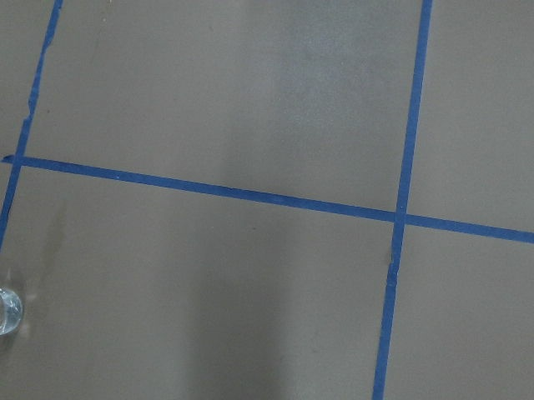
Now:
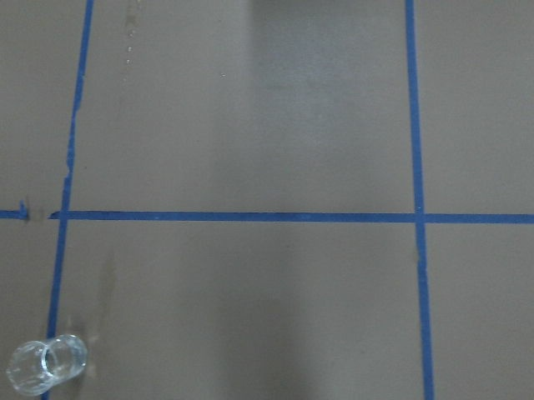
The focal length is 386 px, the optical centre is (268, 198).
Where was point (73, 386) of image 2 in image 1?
[3, 342]
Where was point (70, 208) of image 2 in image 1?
[25, 154]
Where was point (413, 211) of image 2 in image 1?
[394, 209]
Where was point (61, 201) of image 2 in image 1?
[17, 144]
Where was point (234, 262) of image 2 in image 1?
[194, 237]
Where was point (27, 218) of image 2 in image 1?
out of view
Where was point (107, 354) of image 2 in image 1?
[44, 315]
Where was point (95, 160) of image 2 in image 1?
[59, 104]
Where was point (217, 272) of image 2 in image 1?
[174, 244]
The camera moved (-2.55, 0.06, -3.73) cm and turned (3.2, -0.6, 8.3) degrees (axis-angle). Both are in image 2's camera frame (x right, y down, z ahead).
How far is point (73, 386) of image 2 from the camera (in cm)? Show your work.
Match in image 1: (3, 342)
Lens distortion: small
With the camera's turn undone = (3, 342) rotated by (-3.2, 0.6, -8.3) degrees = (28, 404)
Disparity in x = 28 − 73 = -45 px
Pixels from centre = 28 − 268 = -240 px
Depth = (focal length × move right − pixels from centre × move ahead) ÷ disparity = (386 × (-2.55) − (-240) × (-3.73)) ÷ (-45) = (-984.3 − 895.2) ÷ (-45) = -1879.5 ÷ (-45) = 41.8 cm
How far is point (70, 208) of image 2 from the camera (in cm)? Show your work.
Match in image 1: (25, 154)
Lens distortion: small
With the camera's turn undone = (25, 154) rotated by (-3.2, 0.6, -8.3) degrees = (29, 211)
Disparity in x = 29 − 70 = -41 px
Pixels from centre = 29 − 268 = -239 px
Depth = (focal length × move right − pixels from centre × move ahead) ÷ disparity = (386 × (-2.55) − (-239) × (-3.73)) ÷ (-41) = (-984.3 − 891.47) ÷ (-41) = -1875.77 ÷ (-41) = 45.8 cm
